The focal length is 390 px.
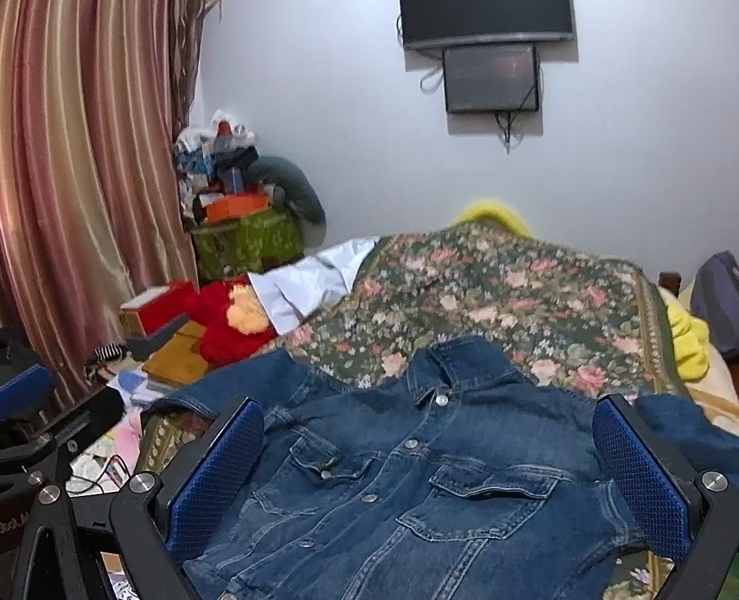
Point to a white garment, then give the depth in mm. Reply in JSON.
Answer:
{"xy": [309, 280], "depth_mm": 1001}

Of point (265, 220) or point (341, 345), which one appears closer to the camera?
point (341, 345)

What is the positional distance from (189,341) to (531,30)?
166.6 centimetres

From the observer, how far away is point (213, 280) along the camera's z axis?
6.454 feet

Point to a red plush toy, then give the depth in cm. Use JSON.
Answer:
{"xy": [227, 324], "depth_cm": 83.3}

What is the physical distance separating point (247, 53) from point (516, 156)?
1.624 m

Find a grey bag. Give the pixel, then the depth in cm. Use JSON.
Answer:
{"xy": [722, 305], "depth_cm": 112.0}

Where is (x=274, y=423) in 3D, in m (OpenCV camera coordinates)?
(-0.140, 0.178, 0.534)

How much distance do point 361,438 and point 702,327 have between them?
0.666 meters

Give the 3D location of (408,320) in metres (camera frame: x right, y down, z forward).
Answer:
(0.075, 0.040, 0.746)

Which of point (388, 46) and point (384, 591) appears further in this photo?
point (388, 46)

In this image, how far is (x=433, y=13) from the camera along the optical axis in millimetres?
1350

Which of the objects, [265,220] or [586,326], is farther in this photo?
[265,220]

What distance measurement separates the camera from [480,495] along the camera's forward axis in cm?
35.3

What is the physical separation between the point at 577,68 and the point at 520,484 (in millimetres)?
1636

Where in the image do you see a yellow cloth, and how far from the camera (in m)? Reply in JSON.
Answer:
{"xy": [691, 337], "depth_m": 0.527}

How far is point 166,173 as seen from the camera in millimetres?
1818

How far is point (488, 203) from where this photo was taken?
5.536 feet

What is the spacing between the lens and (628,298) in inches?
26.48

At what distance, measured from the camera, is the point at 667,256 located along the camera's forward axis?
4.578 feet

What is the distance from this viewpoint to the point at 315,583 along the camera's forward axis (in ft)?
0.823
